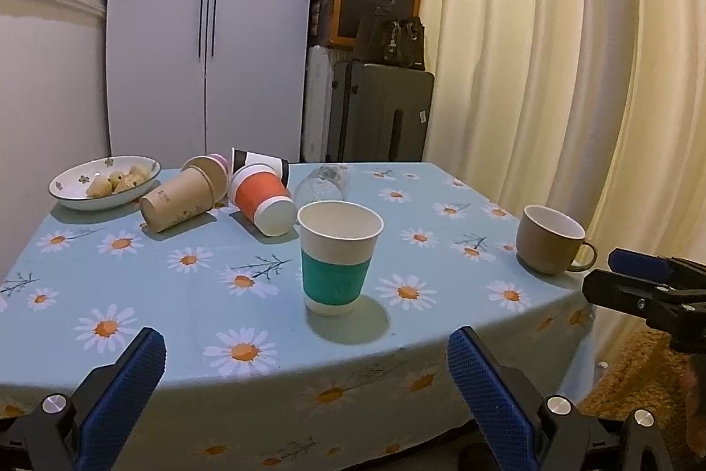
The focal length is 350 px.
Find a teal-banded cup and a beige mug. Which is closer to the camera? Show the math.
Teal-banded cup: pixel (329, 270), depth ≈ 29.5 cm
Beige mug: pixel (548, 241), depth ≈ 37.4 cm
Comparison: 29.5 < 37.4
Answer: teal-banded cup
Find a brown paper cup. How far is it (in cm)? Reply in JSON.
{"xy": [187, 195], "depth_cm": 44.1}
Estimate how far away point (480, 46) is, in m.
1.104
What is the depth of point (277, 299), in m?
0.343
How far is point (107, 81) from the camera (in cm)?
138.8
